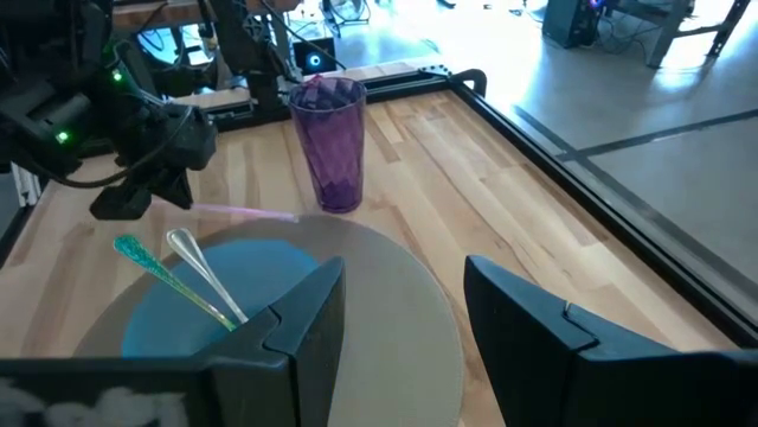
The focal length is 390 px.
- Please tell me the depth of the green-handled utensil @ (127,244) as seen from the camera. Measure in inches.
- 13.9 inches
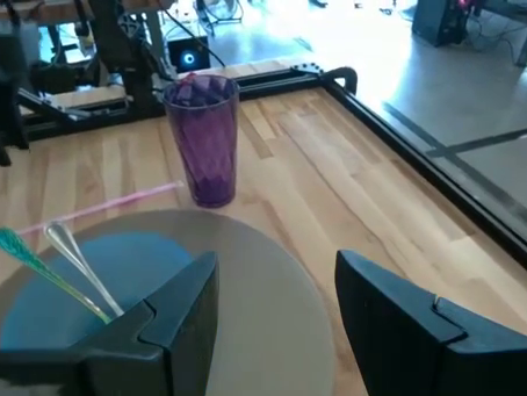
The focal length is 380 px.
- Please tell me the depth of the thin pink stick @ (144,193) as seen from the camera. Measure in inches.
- 21.7 inches
